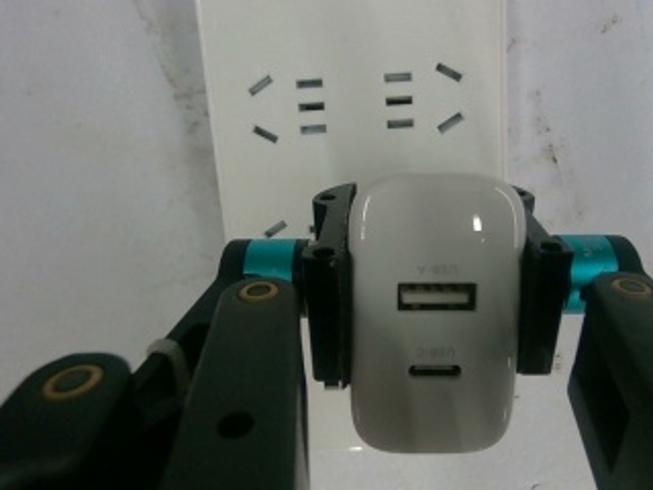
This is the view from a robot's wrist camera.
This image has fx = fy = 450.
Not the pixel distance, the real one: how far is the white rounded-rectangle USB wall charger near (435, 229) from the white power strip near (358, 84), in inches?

2.3 in.

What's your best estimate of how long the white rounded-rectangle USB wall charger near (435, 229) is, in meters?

0.060 m.

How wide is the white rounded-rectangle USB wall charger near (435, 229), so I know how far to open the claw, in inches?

1.3 in.

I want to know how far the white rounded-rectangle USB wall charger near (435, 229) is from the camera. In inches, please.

3.5 in.

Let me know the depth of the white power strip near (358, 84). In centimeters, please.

12.4 cm.

